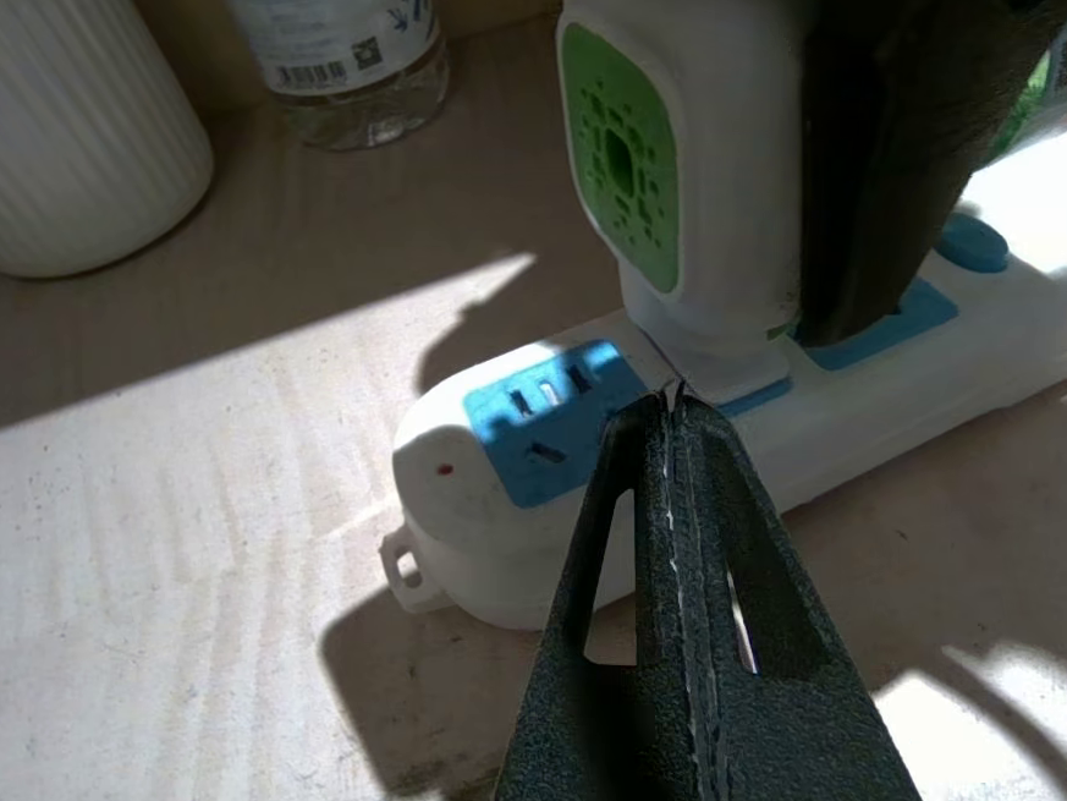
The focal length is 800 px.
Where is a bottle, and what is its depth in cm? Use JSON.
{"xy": [348, 53], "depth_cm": 27.6}
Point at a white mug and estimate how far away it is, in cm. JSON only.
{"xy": [12, 102], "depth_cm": 24.1}
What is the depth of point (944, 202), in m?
0.106
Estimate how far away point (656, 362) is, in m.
0.164
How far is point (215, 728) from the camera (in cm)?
17.1
